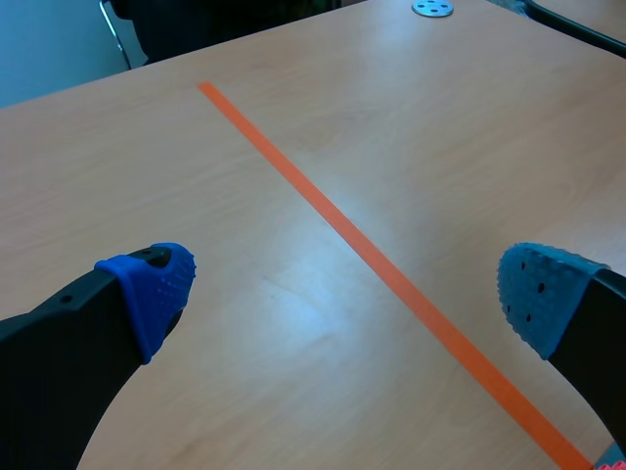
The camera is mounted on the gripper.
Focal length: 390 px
depth of the spot at pixel (275, 286)
=> It's roughly 342 mm from the lens.
How far off is the spot at pixel (424, 232) from whoever took this picture?
=> About 381 mm from the camera.
Which has the larger distance to the camera, the spot at pixel (569, 57) or the spot at pixel (449, 176)?
=> The spot at pixel (569, 57) is further away.
